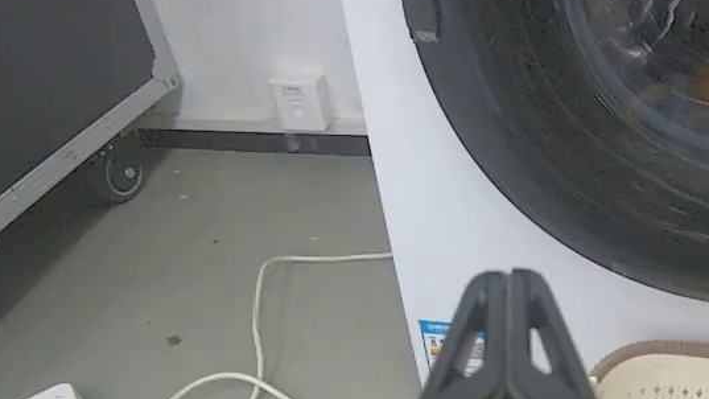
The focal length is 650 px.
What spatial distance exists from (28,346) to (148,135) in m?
0.563

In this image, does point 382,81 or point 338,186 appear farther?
point 338,186

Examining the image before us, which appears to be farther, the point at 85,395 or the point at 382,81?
the point at 85,395

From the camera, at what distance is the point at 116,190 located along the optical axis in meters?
1.267

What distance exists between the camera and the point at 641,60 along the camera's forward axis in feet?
1.444

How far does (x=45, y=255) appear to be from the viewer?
1.187 m

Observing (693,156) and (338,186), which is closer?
(693,156)

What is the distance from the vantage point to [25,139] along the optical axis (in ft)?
3.350

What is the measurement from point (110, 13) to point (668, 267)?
1.003m

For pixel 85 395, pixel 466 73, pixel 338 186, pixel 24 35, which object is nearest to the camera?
pixel 466 73

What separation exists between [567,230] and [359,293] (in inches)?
19.15

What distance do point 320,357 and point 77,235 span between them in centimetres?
58.8

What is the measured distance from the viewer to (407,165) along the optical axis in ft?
1.752

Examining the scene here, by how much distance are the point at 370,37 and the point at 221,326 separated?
56.7 cm

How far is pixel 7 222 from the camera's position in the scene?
3.252 feet

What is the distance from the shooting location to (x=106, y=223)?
1.237 meters

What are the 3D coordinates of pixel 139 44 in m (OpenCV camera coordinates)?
(-0.353, -0.260, 1.227)

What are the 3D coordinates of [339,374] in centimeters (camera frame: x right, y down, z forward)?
(-1.7, 21.4, 79.8)

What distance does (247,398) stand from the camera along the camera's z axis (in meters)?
0.804

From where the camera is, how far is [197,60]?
128.8 centimetres

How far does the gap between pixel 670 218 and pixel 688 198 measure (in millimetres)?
19

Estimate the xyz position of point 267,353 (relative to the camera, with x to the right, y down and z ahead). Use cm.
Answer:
(-10.8, 19.8, 86.0)

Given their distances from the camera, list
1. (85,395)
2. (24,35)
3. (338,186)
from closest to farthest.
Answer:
(85,395)
(24,35)
(338,186)
